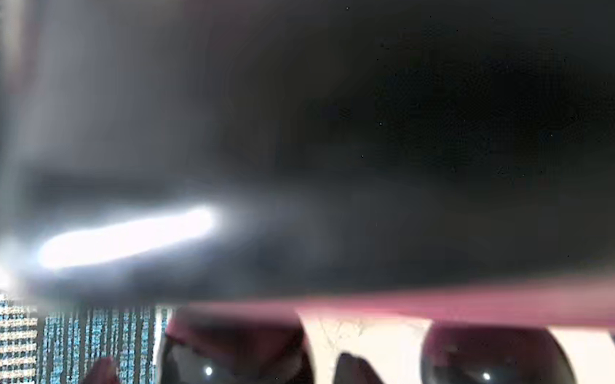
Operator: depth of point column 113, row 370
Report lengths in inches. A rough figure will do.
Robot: Roughly 4 inches.
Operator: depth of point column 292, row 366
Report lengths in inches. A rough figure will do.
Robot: Roughly 4 inches.
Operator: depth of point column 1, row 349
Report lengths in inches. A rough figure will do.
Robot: Roughly 23 inches.
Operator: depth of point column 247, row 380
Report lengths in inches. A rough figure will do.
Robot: Roughly 4 inches.
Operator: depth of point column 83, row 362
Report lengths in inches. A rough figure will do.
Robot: Roughly 24 inches.
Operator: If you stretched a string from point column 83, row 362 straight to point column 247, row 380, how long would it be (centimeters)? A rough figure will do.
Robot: I'd say 62 centimeters.
